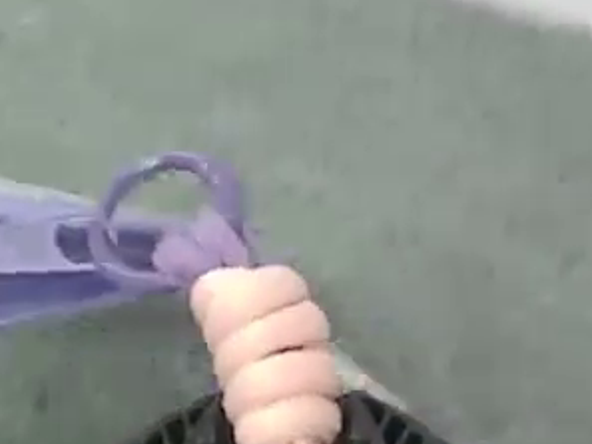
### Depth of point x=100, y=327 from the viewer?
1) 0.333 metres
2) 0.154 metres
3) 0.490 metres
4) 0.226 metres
1

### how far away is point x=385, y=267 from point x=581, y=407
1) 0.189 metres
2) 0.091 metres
2

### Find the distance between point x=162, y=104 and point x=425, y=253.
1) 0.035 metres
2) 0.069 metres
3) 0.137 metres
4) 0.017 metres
3

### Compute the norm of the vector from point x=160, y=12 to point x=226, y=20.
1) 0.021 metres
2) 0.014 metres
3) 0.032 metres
3

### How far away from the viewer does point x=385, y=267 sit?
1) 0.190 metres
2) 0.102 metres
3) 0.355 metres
3

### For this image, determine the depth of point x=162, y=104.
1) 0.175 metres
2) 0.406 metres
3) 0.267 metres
2

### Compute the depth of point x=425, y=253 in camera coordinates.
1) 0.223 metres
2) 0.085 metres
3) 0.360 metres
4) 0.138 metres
3

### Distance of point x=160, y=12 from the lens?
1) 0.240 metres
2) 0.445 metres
2

